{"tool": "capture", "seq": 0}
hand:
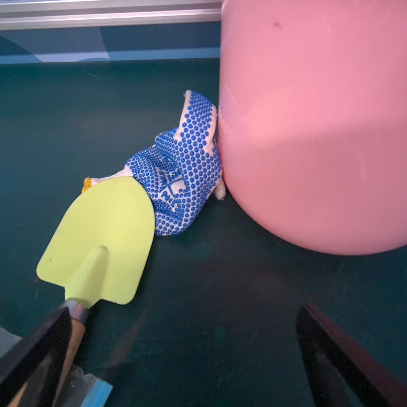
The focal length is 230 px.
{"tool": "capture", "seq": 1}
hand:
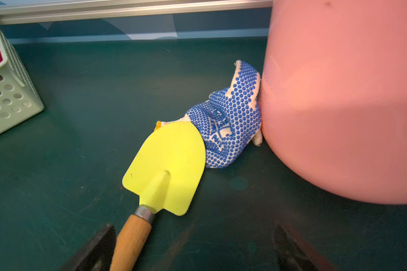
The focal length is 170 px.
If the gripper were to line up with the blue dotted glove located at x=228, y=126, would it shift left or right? right
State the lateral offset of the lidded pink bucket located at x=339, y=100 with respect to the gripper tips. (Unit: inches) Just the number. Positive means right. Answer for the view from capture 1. 3.5
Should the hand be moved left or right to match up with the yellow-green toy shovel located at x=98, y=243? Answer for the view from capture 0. left
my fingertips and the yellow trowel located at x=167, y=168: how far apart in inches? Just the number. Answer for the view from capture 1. 3.6
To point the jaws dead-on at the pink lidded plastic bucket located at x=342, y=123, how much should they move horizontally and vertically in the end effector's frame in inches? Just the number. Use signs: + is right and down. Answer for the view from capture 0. (2.7, -2.7)
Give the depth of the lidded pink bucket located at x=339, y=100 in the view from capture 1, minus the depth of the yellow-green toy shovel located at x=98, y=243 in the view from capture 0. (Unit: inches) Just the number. -2.7
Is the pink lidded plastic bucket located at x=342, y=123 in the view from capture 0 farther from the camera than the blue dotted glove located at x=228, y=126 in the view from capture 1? Nope.
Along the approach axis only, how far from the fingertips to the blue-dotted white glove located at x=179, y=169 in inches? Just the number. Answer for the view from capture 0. 4.4
